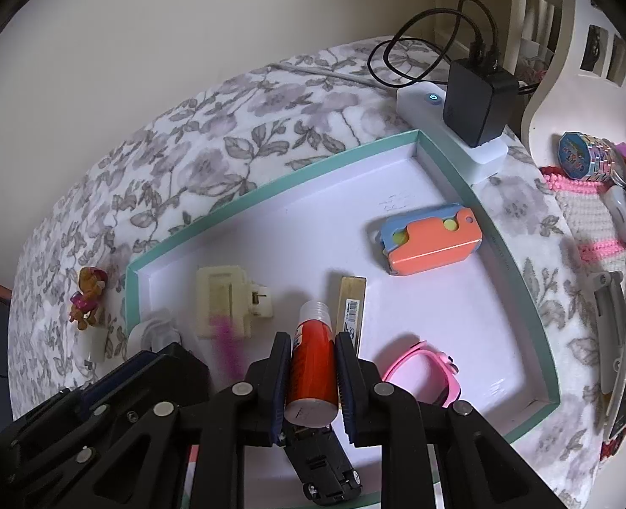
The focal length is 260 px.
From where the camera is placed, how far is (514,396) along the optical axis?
0.121 meters

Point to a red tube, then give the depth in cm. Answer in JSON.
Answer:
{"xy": [311, 371], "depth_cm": 9.6}

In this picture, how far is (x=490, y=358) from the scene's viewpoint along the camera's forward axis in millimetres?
137

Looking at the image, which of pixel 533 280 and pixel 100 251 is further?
pixel 100 251

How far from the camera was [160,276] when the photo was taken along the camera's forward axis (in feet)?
0.741

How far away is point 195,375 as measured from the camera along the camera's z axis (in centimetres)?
15.7

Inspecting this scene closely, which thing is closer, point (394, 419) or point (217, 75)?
point (394, 419)

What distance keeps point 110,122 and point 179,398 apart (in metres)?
0.529

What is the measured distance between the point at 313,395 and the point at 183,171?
29.2cm

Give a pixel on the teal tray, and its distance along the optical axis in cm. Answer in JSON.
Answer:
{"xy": [512, 269], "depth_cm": 13.4}

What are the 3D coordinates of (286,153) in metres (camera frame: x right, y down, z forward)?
(-0.025, -0.100, 0.244)

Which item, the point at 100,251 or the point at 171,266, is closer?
the point at 171,266

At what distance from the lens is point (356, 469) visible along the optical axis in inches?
5.12

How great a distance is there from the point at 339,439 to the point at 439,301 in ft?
0.377

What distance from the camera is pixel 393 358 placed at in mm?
155

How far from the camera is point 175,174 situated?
279mm

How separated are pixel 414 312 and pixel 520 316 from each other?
0.079 metres

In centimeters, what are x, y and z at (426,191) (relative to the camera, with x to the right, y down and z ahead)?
(9.2, -5.2, 19.3)

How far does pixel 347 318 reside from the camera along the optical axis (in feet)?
0.497
